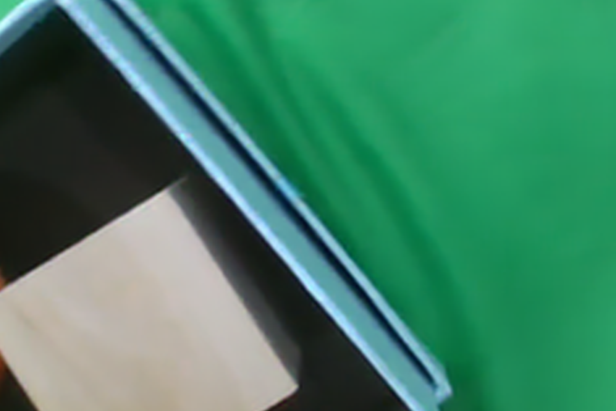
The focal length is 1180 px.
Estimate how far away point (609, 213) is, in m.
0.348
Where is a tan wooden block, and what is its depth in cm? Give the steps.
Position in the image: (134, 331)
Endpoints: (37, 409), (247, 280)
Size in pixels = √((247 − 37)² + (409 − 280)²) = 246 px
True size ≈ 6.2 cm
Depth = focal length × true size / size in pixels = 1180 × 6.2 / 246 = 29.7 cm
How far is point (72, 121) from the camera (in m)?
0.355
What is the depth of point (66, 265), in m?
0.296
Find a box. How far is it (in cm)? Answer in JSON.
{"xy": [64, 119], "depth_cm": 35.5}
